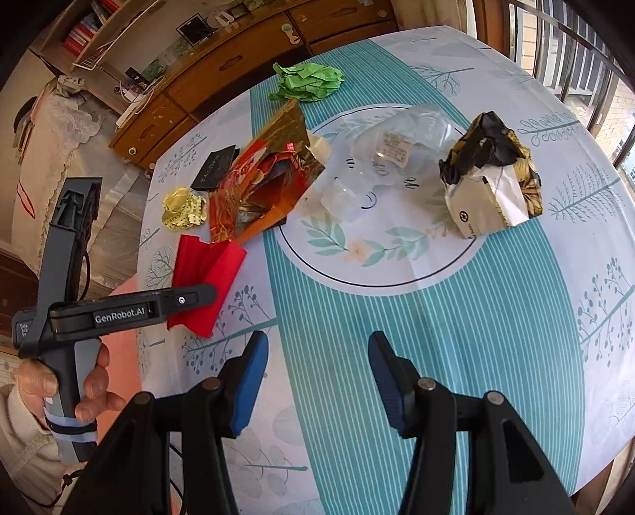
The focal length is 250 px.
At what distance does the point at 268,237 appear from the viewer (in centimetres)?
22.1

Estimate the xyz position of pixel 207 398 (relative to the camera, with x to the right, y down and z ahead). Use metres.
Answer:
(-0.037, 0.046, 0.066)

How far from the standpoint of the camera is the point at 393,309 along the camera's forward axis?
161 millimetres

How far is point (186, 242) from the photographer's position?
218 mm

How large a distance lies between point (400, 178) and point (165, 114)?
3.039ft

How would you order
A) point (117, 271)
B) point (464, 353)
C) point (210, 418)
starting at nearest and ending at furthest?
1. point (210, 418)
2. point (464, 353)
3. point (117, 271)

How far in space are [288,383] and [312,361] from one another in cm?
2.8

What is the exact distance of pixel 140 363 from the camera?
0.249 metres

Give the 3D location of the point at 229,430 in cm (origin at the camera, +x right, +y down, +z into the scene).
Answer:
(-2.8, 5.3, 5.8)

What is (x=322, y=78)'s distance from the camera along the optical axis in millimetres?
229

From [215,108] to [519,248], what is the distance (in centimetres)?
98.1

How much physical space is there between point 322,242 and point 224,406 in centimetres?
15.0

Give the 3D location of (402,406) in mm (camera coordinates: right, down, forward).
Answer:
(28, 48, 66)

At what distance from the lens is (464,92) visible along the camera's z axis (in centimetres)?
19.2

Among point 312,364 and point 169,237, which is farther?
point 169,237

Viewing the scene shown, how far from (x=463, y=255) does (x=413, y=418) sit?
0.421 ft

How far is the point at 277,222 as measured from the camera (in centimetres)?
21.9

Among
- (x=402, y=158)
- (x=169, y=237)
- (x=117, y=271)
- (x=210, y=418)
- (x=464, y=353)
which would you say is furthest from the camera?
(x=117, y=271)

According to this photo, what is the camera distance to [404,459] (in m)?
0.120

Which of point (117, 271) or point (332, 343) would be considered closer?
point (332, 343)

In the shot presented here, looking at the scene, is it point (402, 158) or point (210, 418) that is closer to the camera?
point (210, 418)

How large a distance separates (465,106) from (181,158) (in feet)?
1.401

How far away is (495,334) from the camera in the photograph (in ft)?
0.417
